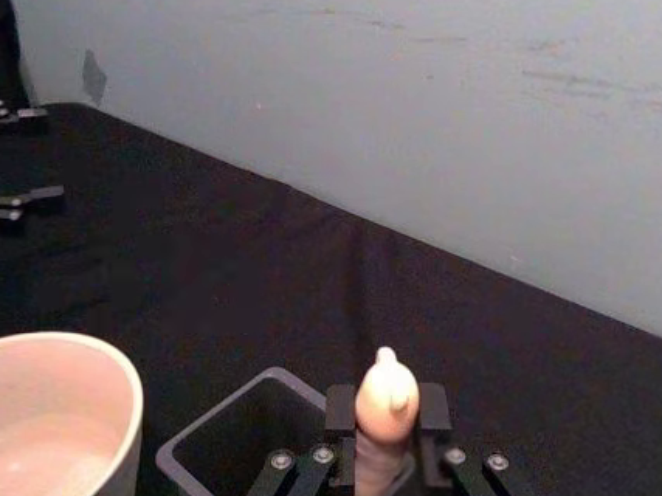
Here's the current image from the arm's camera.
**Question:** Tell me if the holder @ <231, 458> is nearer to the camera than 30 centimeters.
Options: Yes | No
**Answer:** Yes

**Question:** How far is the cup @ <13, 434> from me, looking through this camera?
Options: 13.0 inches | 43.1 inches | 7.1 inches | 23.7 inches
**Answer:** 13.0 inches

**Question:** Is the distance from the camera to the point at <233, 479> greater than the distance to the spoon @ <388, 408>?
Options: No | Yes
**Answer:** Yes

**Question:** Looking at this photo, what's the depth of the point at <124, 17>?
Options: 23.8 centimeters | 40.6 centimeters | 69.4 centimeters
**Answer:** 69.4 centimeters

